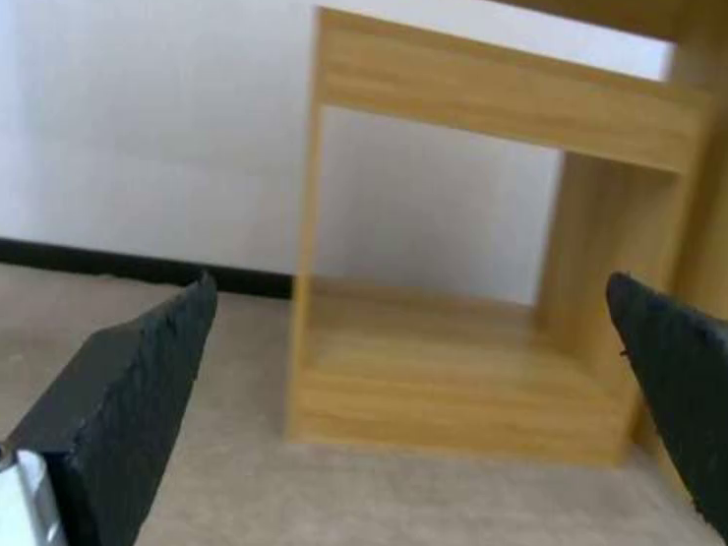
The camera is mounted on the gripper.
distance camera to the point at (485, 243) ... 51 in
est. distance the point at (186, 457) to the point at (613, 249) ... 32 in
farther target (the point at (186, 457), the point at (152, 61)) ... The point at (152, 61)
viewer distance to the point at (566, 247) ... 42 in
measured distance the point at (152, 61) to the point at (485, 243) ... 35 in
